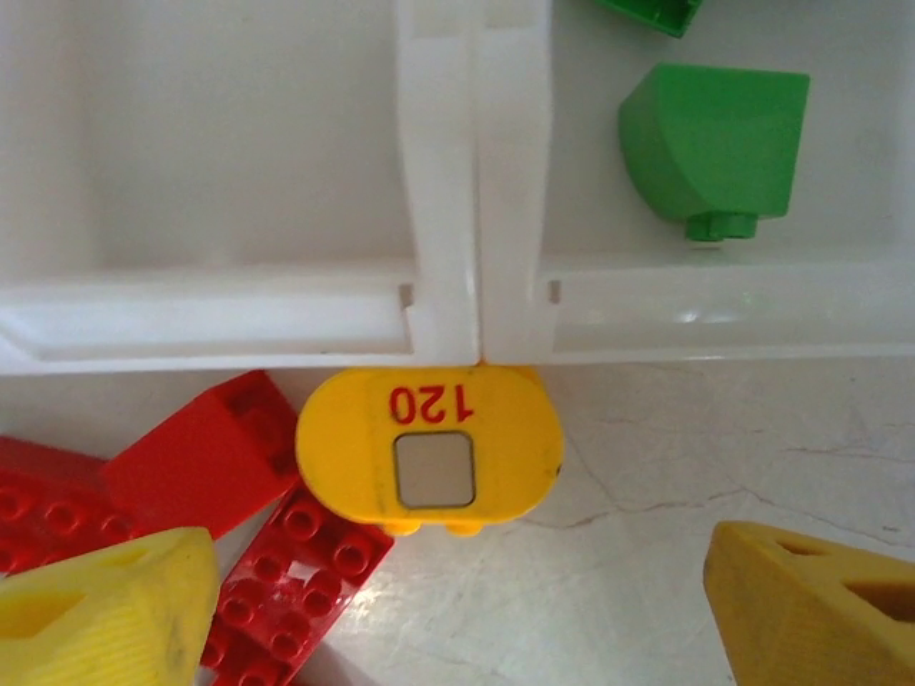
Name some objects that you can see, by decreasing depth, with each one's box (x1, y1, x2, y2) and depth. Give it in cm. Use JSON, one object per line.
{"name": "white plastic bin", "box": [0, 0, 479, 373], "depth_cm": 15.7}
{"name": "red toy block", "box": [0, 437, 139, 575], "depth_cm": 15.2}
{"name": "red toy block", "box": [202, 482, 393, 686], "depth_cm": 15.1}
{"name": "red toy block", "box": [102, 372, 297, 539], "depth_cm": 13.6}
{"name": "yellow toy block", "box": [296, 366, 563, 535], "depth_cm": 13.2}
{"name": "green toy block", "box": [619, 64, 809, 242], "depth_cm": 11.8}
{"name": "white plastic bin", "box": [482, 0, 915, 363], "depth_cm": 11.0}

